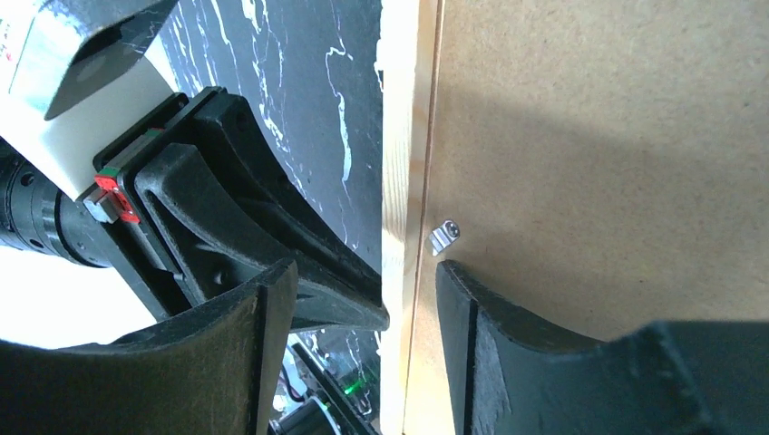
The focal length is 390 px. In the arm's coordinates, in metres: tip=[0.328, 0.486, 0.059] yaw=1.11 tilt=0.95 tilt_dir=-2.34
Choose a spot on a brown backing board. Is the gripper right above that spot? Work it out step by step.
Brown backing board: at (599, 174)
Going straight down, the gripper lands at: (403, 248)
Error right in the picture ≈ 0.059 m
Error up in the picture ≈ 0.057 m
Picture right, in the arm's axes = (cos(yaw), sin(yaw)) = (cos(1.11), sin(1.11)) = (0.445, 0.896)
Picture up, in the arm's axes = (-sin(yaw), cos(yaw)) = (-0.896, 0.445)
Move = error right × picture right + error up × picture up = 0.059 × (0.445, 0.896) + 0.057 × (-0.896, 0.445) = (-0.025, 0.078) m
New position = tip + move = (0.328, 0.486) + (-0.025, 0.078) = (0.303, 0.564) m
Length of the move = √((-0.025)² + 0.078²) = 0.082 m
Lined up (within 0.02 m)? 0.082 ≥ 0.02, so no
